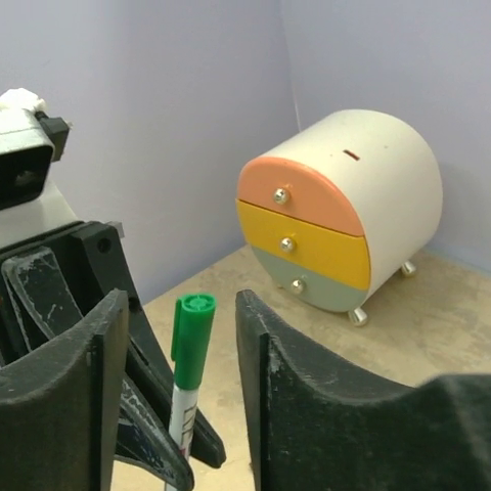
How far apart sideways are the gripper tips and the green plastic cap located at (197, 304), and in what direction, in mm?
right 5
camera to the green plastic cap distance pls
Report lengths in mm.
148
